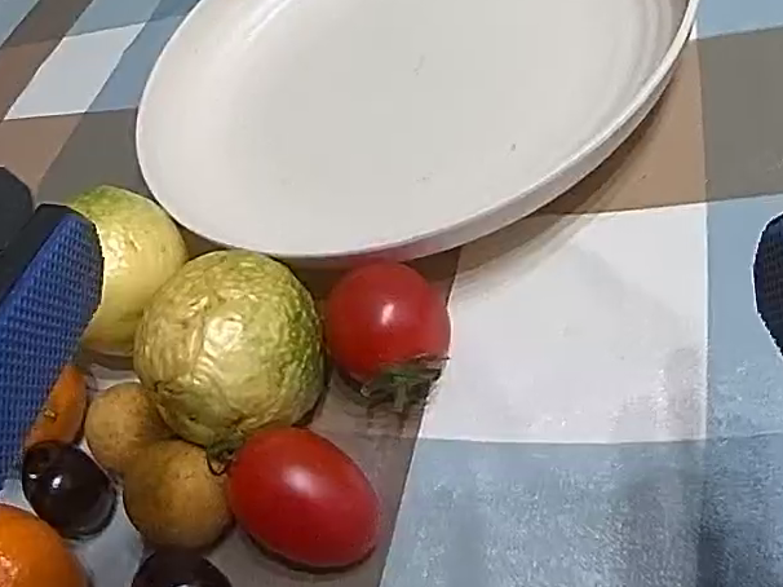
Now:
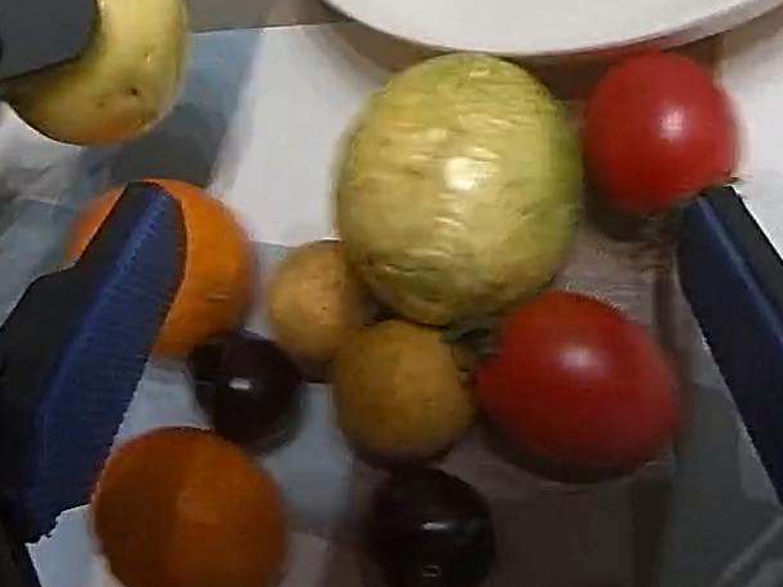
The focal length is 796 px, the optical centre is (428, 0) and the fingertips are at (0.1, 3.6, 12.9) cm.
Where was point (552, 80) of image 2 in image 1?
[306, 276]
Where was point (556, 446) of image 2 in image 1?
[278, 544]
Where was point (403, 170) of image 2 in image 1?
[178, 321]
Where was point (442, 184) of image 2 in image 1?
[204, 334]
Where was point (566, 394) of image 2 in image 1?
[288, 505]
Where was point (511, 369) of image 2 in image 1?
[248, 480]
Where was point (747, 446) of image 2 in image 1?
[437, 564]
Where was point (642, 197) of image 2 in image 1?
[361, 366]
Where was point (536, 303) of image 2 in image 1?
[272, 432]
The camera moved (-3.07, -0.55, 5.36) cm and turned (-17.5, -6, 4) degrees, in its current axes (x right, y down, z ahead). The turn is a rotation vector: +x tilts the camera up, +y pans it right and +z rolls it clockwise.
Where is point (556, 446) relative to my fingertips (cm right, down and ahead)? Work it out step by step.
Same point in image 1: (278, 544)
Lens distortion: too large to triangulate
Depth ≈ 11.6 cm
Right of the camera ≈ 2.1 cm
Down from the camera ≈ 7.4 cm
From the fingertips = (right, down, depth) − fingertips = (2.1, 7.4, 11.6) − (0.1, 3.6, 12.9) = (2.0, 3.8, -1.3) cm
Is that point where the fingertips would close? no
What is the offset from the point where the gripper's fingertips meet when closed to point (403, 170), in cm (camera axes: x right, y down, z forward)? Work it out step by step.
Same point in image 1: (178, 321)
Lens distortion: too large to triangulate
Depth ≈ 13.1 cm
Right of the camera = (x − centre x) × depth ÷ focal length = (403 − 428) × 13.1 ÷ 796 = -0.4 cm
Down from the camera = (y − centre y) × depth ÷ focal length = (170 − 0) × 13.1 ÷ 796 = 2.8 cm
From the fingertips = (right, down, depth) − fingertips = (-0.4, 2.8, 13.1) − (0.1, 3.6, 12.9) = (-0.5, -0.8, 0.2) cm
Is that point where the fingertips would close? yes
